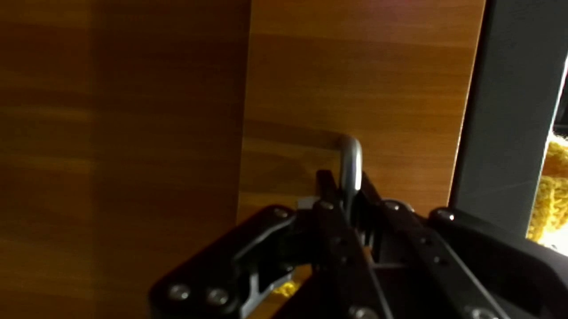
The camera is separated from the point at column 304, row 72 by 17 cm.
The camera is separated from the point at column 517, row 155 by 17 cm.
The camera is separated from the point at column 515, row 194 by 17 cm.
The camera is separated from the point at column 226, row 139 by 20 cm.
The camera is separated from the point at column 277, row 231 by 11 cm.
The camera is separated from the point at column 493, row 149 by 17 cm.
